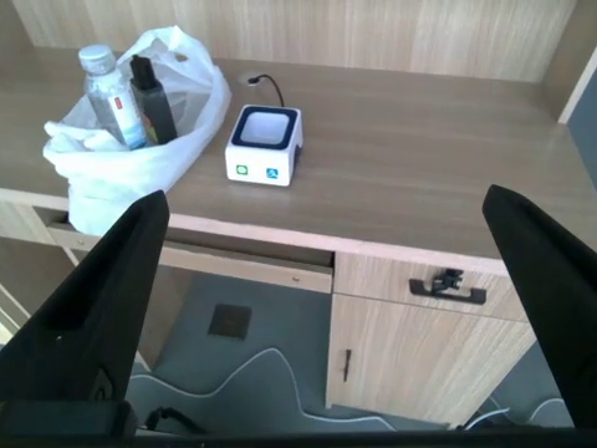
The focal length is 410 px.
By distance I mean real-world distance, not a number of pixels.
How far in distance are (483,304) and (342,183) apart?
0.279 meters

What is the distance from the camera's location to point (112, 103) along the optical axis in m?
0.519

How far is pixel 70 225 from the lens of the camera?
690 mm

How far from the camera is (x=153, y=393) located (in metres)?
1.058

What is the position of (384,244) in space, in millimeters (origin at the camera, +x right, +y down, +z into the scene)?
(113, 27, 533)

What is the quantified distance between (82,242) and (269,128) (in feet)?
1.265

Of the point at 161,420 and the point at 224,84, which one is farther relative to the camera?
the point at 161,420

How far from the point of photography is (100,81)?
1.645 feet

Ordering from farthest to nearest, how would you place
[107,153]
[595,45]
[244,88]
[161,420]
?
[161,420] → [244,88] → [595,45] → [107,153]

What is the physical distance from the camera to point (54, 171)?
2.093 feet

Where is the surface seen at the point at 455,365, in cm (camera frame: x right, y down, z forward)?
(30.2, 27.1, 78.2)

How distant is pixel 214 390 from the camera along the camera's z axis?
1063mm

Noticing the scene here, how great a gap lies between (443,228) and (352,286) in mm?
166

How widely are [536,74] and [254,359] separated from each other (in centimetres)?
94.5

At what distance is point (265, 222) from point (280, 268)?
10.3 cm

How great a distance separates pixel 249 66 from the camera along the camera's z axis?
86.3cm

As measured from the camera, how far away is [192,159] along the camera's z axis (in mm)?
599

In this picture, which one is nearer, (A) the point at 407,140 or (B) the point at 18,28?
(A) the point at 407,140

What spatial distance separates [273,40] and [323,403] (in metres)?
0.872

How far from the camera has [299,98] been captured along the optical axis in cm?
76.5

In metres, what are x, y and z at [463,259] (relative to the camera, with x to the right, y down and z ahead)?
(0.211, 0.045, 0.524)

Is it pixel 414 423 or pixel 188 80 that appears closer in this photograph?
pixel 188 80

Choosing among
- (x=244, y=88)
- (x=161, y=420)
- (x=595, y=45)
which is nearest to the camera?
(x=595, y=45)
